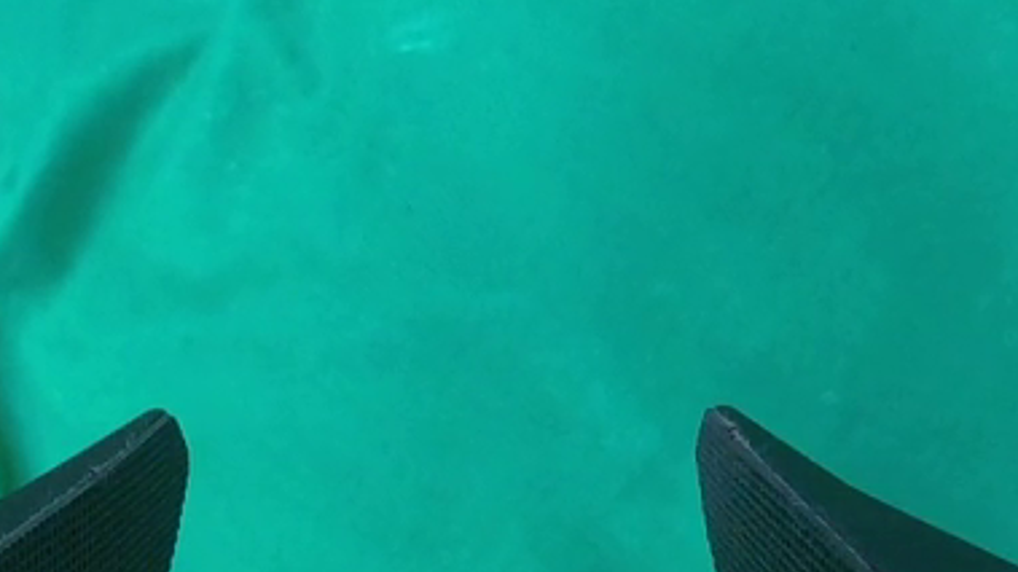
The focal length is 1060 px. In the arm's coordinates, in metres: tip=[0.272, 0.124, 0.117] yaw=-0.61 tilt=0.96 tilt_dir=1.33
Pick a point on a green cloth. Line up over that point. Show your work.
Green cloth: pixel (444, 68)
Spot straight below the gripper: (661, 379)
Gap right in the image ~ -0.055 m
Gap up in the image ~ 0.076 m
Image right, in the arm's axes = (cos(yaw), sin(yaw)) = (cos(-0.61), sin(-0.61)) = (0.820, -0.573)
Image up, in the arm's axes = (-sin(yaw), cos(yaw)) = (0.573, 0.820)
Move = gap right * image right + gap up * image up = -0.055 * (0.820, -0.573) + 0.076 * (0.573, 0.820) = (-0.002, 0.094) m
Target = tip + move = (0.272, 0.124) + (-0.002, 0.094) = (0.270, 0.218) m
Distance to move = sqrt((-0.002)**2 + 0.094**2) = 0.094 m
Already lined up (within 0.02 m)? 0.094 >= 0.02, so no
